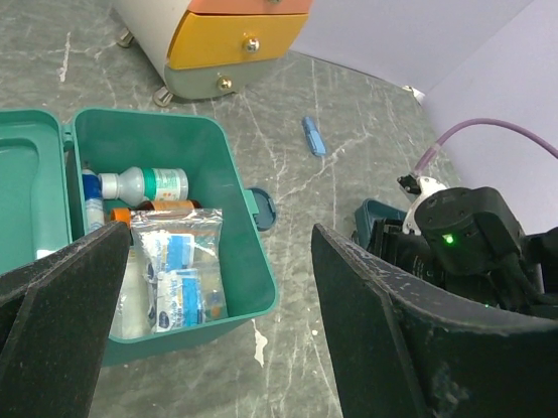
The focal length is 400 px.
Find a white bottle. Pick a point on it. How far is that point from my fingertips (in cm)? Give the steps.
Where the fingertips would meet: pixel (237, 233), depth ≈ 14.9 cm
White bottle: pixel (138, 185), depth ≈ 44.0 cm
Forward = object depth - fingertip depth = 44.0 - 14.9 = 29.1 cm
Right of the fingertips ≈ -10.8 cm
Down from the fingertips ≈ -1.7 cm
Distance = √(forward² + right² + down²) = √(29.1² + (-10.8)² + (-1.7)²) = 31.1 cm
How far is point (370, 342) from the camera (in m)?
0.09
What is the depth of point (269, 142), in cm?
64.9
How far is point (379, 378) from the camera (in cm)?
8.2
